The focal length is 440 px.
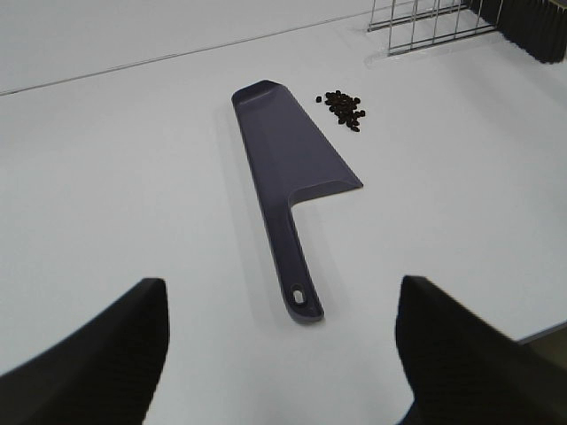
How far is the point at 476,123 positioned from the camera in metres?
0.539

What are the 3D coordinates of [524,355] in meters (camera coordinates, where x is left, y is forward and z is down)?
(-0.044, 0.080, 0.030)

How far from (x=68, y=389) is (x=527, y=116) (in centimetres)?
59.1

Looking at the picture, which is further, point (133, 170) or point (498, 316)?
point (133, 170)

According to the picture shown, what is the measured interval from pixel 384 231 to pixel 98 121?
40.9 centimetres

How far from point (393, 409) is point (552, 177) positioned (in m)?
0.307

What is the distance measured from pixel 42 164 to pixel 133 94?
0.526 feet

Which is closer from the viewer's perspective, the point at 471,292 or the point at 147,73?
the point at 471,292

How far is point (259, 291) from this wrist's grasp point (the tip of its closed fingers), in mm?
297

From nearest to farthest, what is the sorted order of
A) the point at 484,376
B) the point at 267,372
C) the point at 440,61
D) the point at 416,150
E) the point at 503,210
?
1. the point at 484,376
2. the point at 267,372
3. the point at 503,210
4. the point at 416,150
5. the point at 440,61

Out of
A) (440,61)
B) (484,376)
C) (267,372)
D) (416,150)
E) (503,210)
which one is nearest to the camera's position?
(484,376)

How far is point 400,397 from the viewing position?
342 millimetres

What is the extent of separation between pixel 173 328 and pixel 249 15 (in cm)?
56.7

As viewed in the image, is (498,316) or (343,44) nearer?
(498,316)

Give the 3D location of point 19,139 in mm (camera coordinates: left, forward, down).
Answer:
(347, 586, -71)

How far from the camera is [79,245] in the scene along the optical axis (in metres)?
0.463

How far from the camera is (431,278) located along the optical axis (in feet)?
1.333

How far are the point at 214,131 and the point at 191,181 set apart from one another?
90 mm

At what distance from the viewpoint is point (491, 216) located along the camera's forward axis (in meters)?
0.447

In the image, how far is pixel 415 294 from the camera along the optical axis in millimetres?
107

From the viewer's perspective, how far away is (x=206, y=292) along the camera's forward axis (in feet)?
1.361

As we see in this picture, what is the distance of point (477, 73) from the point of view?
60.5 centimetres

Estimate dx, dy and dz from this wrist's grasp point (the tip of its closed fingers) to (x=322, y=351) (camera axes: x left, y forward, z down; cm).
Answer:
(-3.4, 24.9, 10.2)

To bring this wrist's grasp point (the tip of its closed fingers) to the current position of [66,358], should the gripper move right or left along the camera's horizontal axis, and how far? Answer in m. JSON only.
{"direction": "left", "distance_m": 0.038}

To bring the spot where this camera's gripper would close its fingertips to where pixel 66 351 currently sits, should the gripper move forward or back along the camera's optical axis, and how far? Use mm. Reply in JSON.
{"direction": "back", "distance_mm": 40}

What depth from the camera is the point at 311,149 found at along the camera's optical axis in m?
0.525

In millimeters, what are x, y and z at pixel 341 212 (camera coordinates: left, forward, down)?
(-64, 466, 20)
